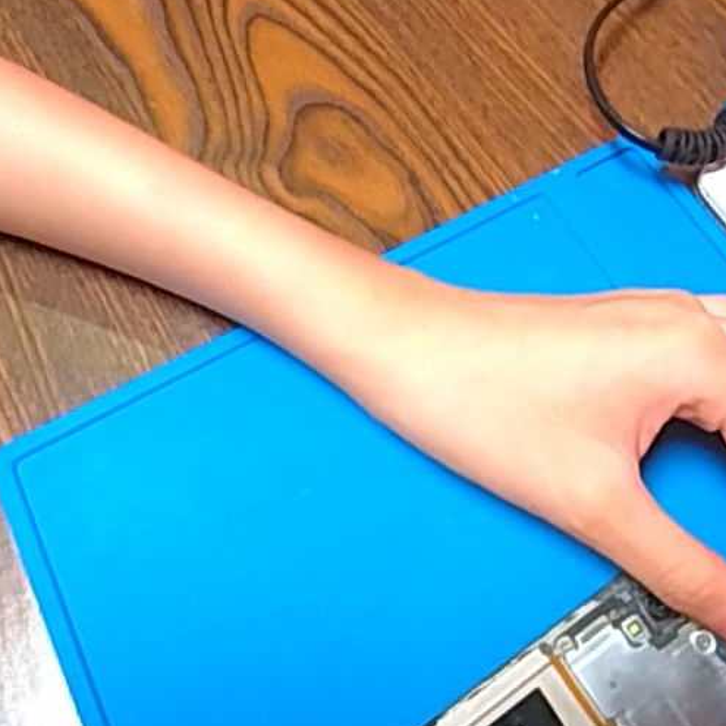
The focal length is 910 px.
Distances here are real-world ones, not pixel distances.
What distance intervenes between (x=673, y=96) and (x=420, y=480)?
6.57 inches

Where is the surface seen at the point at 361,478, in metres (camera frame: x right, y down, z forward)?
(0.000, 0.032, 0.268)

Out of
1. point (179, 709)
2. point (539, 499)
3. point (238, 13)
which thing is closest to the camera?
point (539, 499)

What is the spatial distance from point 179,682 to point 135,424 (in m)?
0.071

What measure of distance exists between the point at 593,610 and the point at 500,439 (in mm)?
57

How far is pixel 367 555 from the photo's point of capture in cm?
26.2

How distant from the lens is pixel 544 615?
0.248 meters

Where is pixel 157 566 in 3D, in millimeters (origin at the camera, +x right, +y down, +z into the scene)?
(-56, 55, 265)

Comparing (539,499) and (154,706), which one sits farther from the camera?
(154,706)

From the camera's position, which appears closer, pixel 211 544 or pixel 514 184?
pixel 211 544

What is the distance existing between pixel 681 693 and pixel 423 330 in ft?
0.363

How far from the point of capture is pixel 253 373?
278 millimetres

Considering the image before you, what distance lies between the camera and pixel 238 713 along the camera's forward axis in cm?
25.1

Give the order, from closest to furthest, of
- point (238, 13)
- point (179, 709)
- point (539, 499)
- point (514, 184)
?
point (539, 499), point (179, 709), point (514, 184), point (238, 13)

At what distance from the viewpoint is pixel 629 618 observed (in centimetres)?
24.1

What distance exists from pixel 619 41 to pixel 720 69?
38 mm

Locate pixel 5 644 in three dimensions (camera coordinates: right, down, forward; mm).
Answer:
(-93, 72, 260)

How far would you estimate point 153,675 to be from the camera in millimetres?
257

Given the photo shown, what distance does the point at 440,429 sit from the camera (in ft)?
0.756

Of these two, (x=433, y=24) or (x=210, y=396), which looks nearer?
(x=210, y=396)

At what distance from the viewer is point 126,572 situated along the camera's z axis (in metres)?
0.265

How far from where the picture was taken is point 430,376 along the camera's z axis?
0.228m

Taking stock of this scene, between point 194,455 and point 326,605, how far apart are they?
57 millimetres
